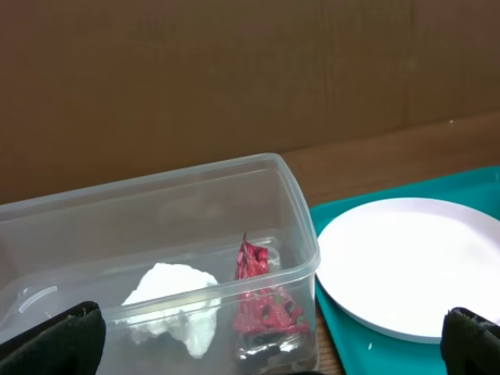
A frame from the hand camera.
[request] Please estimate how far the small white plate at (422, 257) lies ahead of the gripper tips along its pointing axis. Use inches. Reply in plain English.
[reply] To be level with the small white plate at (422, 257), the gripper must still advance 8.2 inches.
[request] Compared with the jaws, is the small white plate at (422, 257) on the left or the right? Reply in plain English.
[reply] Relative to the gripper, the small white plate at (422, 257) is on the right.
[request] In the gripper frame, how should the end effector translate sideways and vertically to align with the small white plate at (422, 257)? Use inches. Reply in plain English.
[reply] Aligning the claw with the small white plate at (422, 257) in the gripper's own frame takes 5.6 inches to the right and 5.0 inches down.
